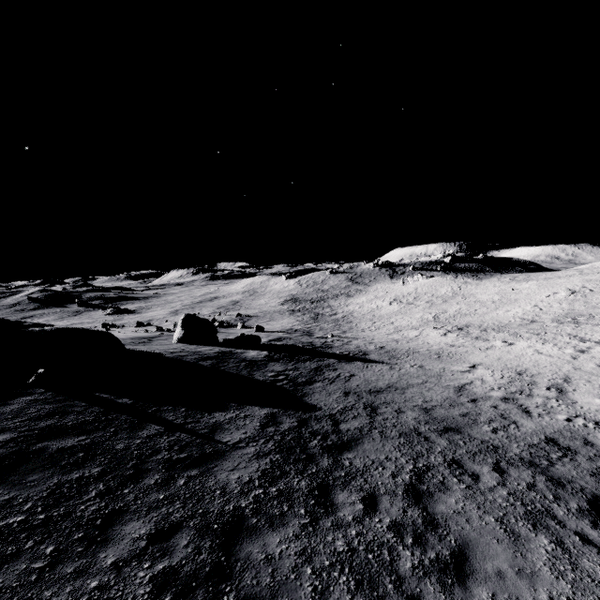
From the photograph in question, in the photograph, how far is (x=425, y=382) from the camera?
52.6 feet

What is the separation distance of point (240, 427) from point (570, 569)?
7973 mm

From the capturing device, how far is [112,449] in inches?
296

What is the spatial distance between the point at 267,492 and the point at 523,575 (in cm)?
475

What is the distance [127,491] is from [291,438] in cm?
452

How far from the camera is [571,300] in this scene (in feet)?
120

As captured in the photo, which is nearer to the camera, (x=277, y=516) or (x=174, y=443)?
(x=277, y=516)

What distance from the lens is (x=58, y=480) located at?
20.2 ft

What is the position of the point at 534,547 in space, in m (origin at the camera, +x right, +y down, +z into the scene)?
(4.39, 4.64, 5.61)

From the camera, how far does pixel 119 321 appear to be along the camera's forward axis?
259 feet

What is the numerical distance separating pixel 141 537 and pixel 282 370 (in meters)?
12.1

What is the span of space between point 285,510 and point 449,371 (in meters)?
15.4

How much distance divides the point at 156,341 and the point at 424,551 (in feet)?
80.7

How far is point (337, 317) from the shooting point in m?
58.6

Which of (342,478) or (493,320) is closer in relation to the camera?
(342,478)

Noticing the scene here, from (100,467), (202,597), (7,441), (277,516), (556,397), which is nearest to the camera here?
(202,597)

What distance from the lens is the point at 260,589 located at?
14.5 feet

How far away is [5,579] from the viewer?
409cm

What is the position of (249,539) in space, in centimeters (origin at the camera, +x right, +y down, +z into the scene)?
(-89, 423, 530)

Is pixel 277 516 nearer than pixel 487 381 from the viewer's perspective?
Yes

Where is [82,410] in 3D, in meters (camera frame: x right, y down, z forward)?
(-6.85, 3.46, 9.42)

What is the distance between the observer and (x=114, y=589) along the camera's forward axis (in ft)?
13.7

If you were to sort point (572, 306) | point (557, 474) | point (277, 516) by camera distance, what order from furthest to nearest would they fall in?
point (572, 306)
point (557, 474)
point (277, 516)
